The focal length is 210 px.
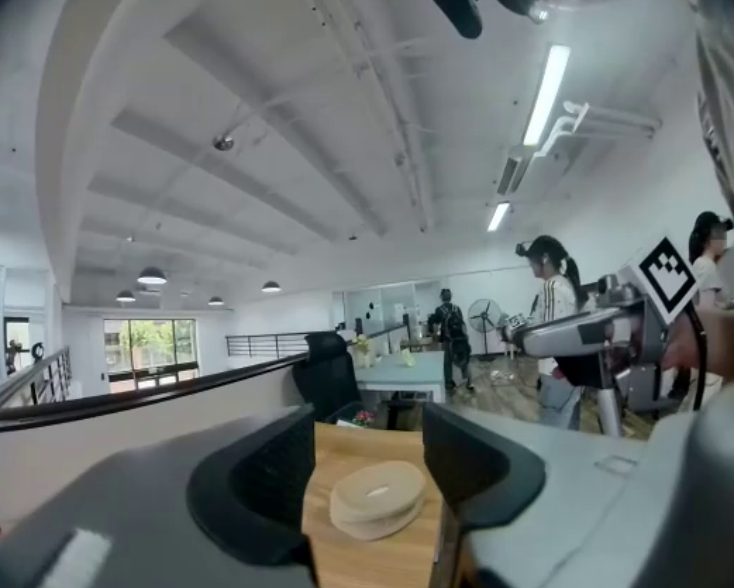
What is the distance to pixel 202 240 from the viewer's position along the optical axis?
4.84 metres

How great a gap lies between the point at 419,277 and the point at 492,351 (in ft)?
8.90

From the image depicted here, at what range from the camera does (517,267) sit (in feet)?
15.70

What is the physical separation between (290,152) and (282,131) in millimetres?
733

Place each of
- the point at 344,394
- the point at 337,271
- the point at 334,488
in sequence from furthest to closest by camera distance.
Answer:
the point at 337,271 → the point at 344,394 → the point at 334,488

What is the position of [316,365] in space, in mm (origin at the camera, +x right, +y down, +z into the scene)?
(-306, 429, 1215)

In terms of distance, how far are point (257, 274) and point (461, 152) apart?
6905 mm

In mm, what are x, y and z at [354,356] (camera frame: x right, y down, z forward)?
(-122, 587, 1955)

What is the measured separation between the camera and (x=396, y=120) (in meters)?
2.07

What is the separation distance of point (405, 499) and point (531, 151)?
3.09 m

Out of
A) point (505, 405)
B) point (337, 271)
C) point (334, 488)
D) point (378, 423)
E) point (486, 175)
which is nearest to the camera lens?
point (334, 488)

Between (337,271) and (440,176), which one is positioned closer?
(440,176)

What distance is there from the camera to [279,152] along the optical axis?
113.63 inches

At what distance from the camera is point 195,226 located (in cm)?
413.2

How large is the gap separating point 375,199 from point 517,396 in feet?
14.61

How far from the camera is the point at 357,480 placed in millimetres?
403

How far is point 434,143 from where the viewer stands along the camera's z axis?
2664mm

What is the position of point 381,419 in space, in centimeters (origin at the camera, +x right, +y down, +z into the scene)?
(8.0, 74.0, 113.1)

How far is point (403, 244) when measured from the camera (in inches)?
230.28

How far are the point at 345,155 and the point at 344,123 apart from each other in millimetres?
655

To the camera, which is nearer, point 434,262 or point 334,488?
point 334,488

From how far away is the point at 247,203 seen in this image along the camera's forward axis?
4.02m

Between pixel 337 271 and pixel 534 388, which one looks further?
pixel 337 271
